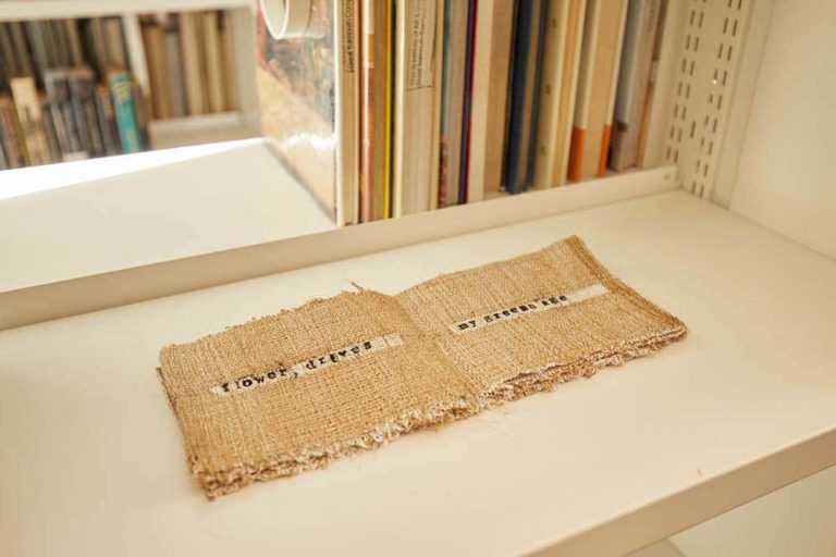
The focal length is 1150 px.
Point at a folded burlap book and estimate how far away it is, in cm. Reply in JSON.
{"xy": [397, 363], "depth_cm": 65.9}
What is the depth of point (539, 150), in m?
0.805
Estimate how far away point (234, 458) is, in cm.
60.5
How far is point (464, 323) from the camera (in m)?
0.690
